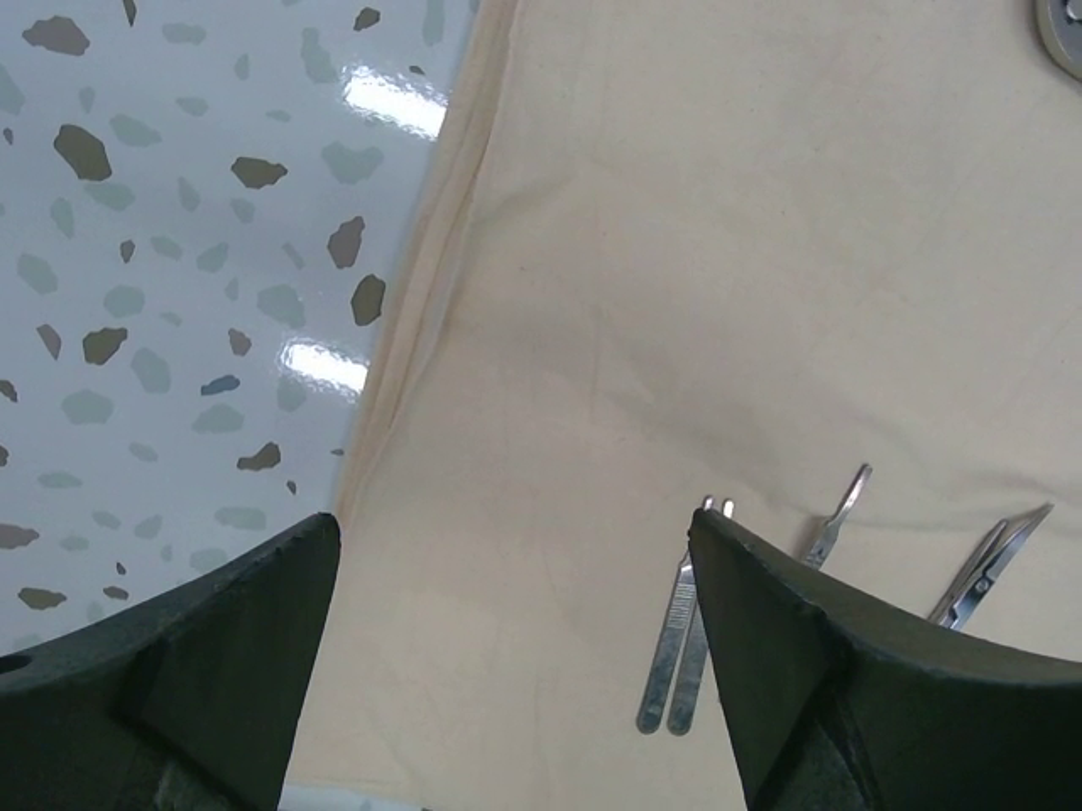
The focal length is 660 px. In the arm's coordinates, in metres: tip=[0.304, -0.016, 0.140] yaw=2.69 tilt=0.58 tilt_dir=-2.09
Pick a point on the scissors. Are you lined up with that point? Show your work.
Scissors: pixel (1001, 544)
Going straight down, the gripper lands at: (514, 390)
Gap right in the image: about 0.225 m
Gap up in the image: about -0.073 m
Image right, in the arm's axes = (cos(yaw), sin(yaw)) = (cos(2.69), sin(2.69)) = (-0.900, 0.436)
Image up, in the arm's axes = (-sin(yaw), cos(yaw)) = (-0.436, -0.900)
Move = gap right * image right + gap up * image up = 0.225 * (-0.900, 0.436) + (-0.073) * (-0.436, -0.900) = (-0.171, 0.164) m
Goal = tip + move = (0.304, -0.016) + (-0.171, 0.164) = (0.133, 0.148) m
Length of the move = sqrt((-0.171)^2 + 0.164^2) = 0.237 m
Lined up (within 0.02 m)? 0.237 >= 0.02, so no
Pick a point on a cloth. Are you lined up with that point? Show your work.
Cloth: pixel (765, 245)
Going straight down, the gripper lands at: (514, 390)
Gap right in the image: about 0.098 m
Gap up in the image: about 0.059 m
Image right, in the arm's axes = (cos(yaw), sin(yaw)) = (cos(2.69), sin(2.69)) = (-0.900, 0.436)
Image up, in the arm's axes = (-sin(yaw), cos(yaw)) = (-0.436, -0.900)
Move = gap right * image right + gap up * image up = 0.098 * (-0.900, 0.436) + 0.059 * (-0.436, -0.900) = (-0.114, -0.010) m
Goal = tip + move = (0.304, -0.016) + (-0.114, -0.010) = (0.190, -0.026) m
Length of the move = sqrt((-0.114)^2 + (-0.010)^2) = 0.114 m
Lined up (within 0.02 m)? 0.114 >= 0.02, so no
